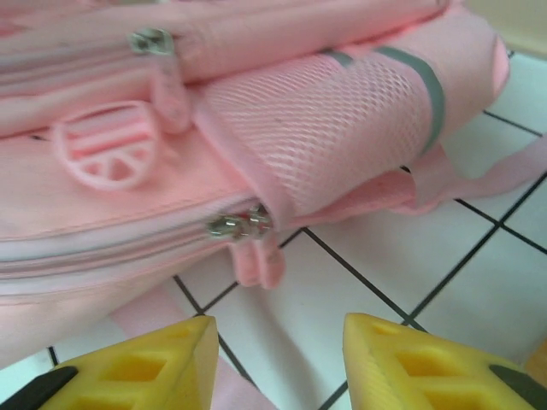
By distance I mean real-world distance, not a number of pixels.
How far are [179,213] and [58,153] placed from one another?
0.048 m

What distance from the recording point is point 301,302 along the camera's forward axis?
232 mm

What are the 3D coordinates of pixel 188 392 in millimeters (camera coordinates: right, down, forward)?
(-17, 37, 67)

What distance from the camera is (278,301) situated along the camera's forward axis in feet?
0.773

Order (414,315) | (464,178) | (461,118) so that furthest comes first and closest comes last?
(464,178) → (414,315) → (461,118)

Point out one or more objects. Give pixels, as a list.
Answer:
- mesh side pocket [325, 128]

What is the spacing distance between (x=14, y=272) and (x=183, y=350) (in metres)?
0.087

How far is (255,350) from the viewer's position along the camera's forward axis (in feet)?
0.718

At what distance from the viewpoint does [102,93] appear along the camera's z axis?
4.94 inches

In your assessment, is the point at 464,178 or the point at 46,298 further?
the point at 464,178

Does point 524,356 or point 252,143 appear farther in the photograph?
point 524,356

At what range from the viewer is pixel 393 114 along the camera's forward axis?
0.138 m

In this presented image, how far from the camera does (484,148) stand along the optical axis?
281 millimetres

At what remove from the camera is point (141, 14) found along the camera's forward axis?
145mm

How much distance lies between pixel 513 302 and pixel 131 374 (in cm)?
22.7

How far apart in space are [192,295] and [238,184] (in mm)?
150

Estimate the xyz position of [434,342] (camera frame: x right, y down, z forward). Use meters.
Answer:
(0.035, 0.029, 0.072)

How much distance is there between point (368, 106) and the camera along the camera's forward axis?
13.4 centimetres
